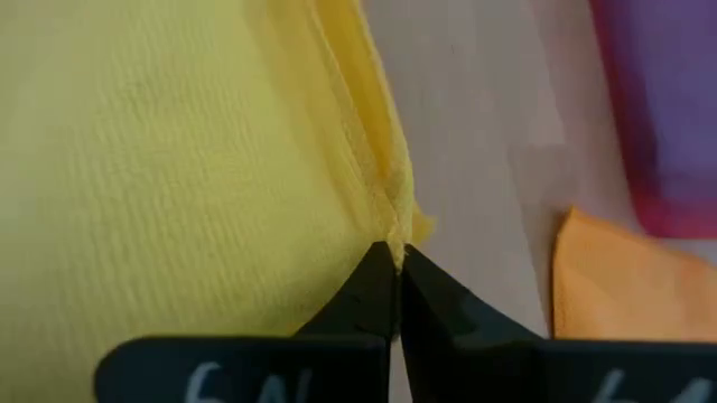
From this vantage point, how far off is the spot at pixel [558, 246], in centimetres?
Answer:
18.5 cm
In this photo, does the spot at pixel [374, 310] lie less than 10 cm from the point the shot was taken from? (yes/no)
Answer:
yes
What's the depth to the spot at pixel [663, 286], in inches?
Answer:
8.2 in
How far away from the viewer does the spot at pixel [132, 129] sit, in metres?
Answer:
0.114 m
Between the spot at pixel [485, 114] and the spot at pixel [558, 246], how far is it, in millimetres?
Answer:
77 mm
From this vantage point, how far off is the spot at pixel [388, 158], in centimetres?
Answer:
14.7 cm
